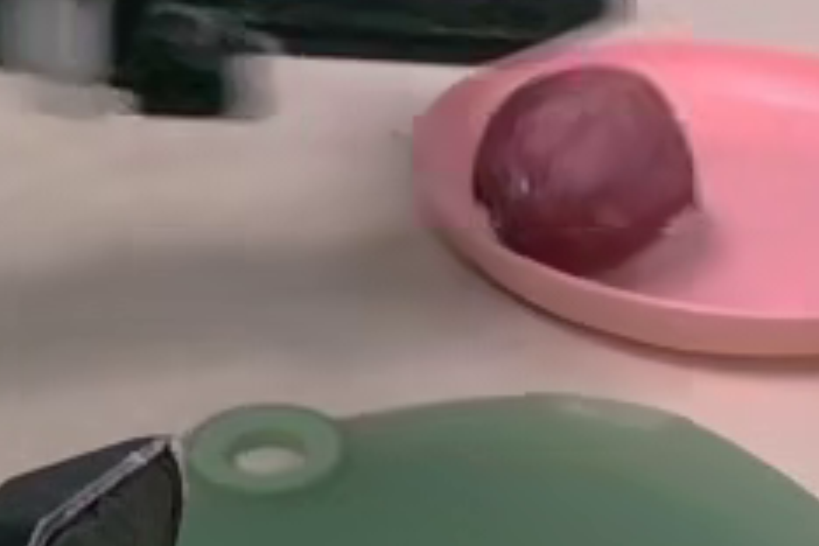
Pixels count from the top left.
Query: is the purple-red egg too wide for a gripper opening of 13cm?
(1) Yes
(2) No
Result: 2
Query: Would moving the purple-red egg left or right bring it to the horizontal centre of the image?
(1) right
(2) left
Result: 2
